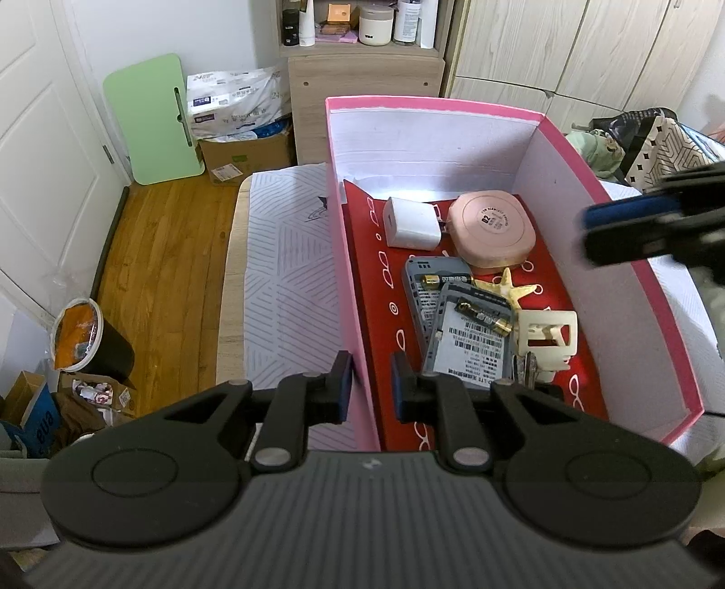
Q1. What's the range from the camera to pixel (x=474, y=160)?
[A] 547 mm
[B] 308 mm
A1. B

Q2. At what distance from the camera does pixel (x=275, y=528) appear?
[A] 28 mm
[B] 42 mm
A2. B

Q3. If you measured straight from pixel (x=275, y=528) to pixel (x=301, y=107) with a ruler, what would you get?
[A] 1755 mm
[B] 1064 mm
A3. B

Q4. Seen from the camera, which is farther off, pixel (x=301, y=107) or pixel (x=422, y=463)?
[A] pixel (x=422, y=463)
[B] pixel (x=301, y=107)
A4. B

